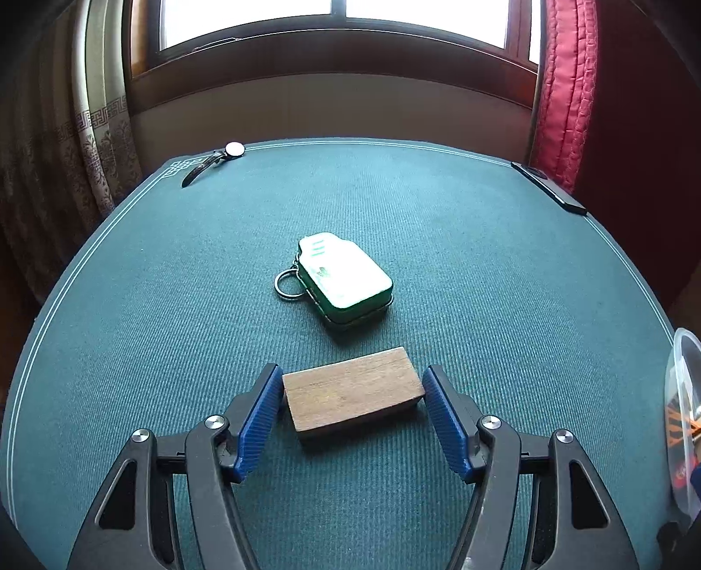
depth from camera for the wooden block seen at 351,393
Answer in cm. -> about 10.6 cm
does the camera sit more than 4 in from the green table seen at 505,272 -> yep
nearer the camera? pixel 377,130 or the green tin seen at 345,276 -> the green tin seen at 345,276
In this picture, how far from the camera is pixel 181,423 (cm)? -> about 10.6 cm
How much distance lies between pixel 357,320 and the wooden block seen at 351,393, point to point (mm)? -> about 48 mm
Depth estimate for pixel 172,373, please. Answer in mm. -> about 125 mm
